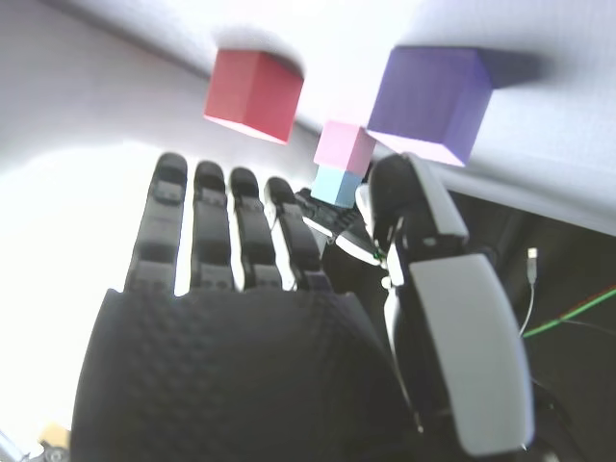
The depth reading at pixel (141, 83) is 36.0 centimeters.
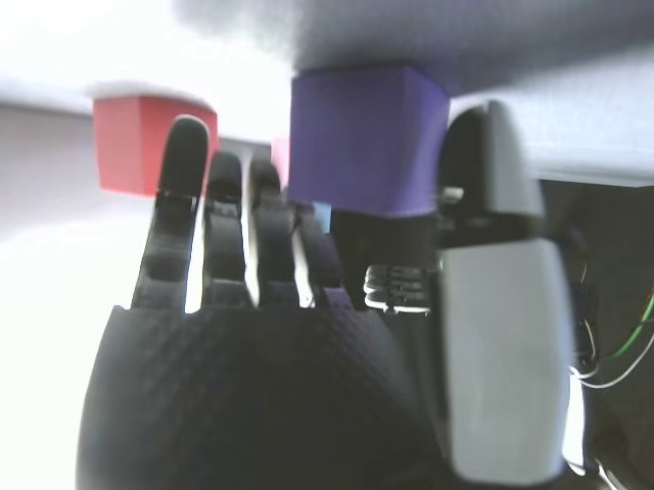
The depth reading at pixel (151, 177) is 19.1 centimeters.
